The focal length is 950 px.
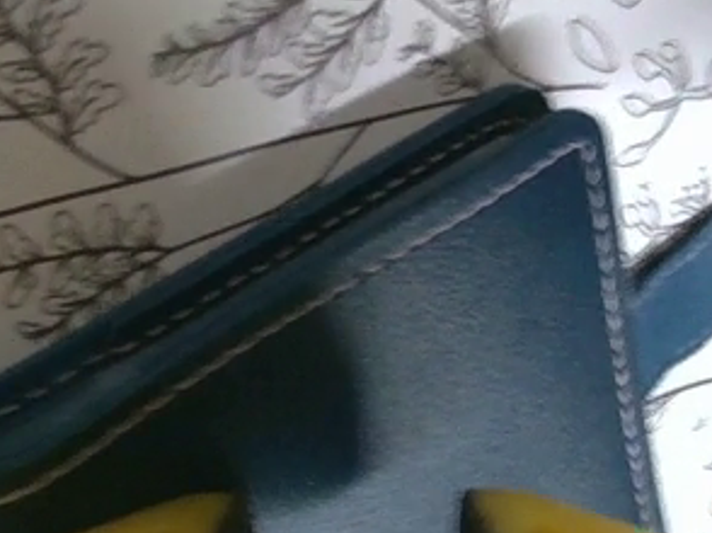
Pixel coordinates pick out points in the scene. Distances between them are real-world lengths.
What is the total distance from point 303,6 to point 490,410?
5.0cm

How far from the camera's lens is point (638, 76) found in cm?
12.6

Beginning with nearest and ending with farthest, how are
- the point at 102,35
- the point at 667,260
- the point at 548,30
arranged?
the point at 102,35
the point at 548,30
the point at 667,260

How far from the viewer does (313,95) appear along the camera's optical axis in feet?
0.312

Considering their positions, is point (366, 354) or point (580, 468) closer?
point (366, 354)

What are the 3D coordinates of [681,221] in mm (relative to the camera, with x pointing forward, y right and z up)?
(145, 50, 7)

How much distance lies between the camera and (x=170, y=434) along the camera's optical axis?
0.280ft

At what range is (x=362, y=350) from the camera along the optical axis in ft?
0.311

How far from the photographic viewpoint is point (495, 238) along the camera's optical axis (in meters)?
0.100

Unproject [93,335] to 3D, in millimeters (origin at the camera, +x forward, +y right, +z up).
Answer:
(87, -24, -6)

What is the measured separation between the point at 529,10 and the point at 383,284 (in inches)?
1.57

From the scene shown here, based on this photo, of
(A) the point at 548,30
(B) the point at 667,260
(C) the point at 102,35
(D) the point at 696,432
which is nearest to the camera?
(C) the point at 102,35

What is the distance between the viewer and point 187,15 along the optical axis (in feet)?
0.274

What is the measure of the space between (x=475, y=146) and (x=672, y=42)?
0.140 feet

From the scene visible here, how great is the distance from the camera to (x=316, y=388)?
9.3 centimetres

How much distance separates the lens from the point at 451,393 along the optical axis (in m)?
0.104

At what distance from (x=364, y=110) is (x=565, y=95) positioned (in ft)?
0.105

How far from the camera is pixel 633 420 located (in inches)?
4.99

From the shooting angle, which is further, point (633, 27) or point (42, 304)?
point (633, 27)

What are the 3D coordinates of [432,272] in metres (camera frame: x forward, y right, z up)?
(0.096, 0.008, 0.000)

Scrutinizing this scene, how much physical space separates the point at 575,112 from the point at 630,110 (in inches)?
1.09

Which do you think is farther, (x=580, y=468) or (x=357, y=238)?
(x=580, y=468)
